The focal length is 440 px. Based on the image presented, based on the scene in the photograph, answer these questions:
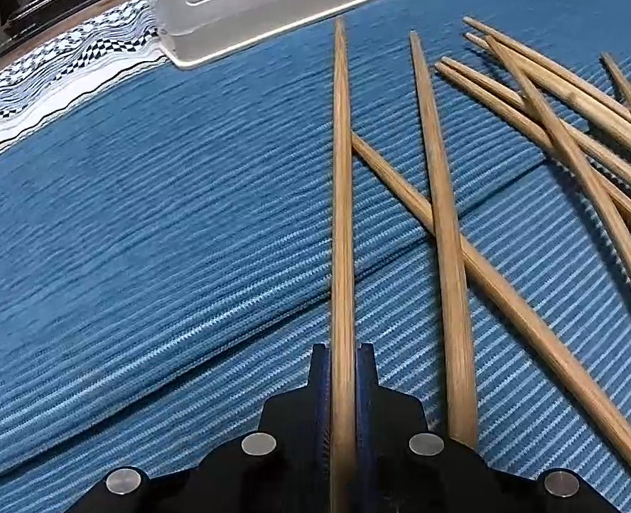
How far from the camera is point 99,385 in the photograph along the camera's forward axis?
120mm

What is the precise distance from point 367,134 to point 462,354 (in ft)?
0.328

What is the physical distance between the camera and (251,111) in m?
0.194

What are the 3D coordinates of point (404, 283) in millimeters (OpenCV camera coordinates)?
(29, 9, 141)

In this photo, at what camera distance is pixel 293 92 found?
199 mm

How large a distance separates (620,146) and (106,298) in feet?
0.731

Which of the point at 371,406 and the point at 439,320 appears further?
the point at 439,320

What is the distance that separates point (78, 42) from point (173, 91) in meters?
0.168

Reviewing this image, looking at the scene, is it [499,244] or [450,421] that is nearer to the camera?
[450,421]

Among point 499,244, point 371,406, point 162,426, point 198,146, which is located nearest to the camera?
point 371,406

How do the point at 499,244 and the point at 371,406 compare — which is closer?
the point at 371,406

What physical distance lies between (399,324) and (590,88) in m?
0.153

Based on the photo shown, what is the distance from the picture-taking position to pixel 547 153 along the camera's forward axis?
0.161 metres

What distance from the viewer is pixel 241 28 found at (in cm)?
22.6

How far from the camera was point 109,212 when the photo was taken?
169 mm

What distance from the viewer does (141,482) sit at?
0.070m

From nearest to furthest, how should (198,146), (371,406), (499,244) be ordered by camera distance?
1. (371,406)
2. (499,244)
3. (198,146)

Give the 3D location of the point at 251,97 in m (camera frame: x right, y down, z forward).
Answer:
(-0.031, -0.076, 0.201)

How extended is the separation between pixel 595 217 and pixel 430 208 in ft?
0.228

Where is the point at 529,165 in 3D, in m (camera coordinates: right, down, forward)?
(0.085, -0.036, 0.159)

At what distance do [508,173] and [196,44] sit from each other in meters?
0.181

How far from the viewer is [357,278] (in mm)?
144

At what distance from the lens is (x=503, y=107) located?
0.170m
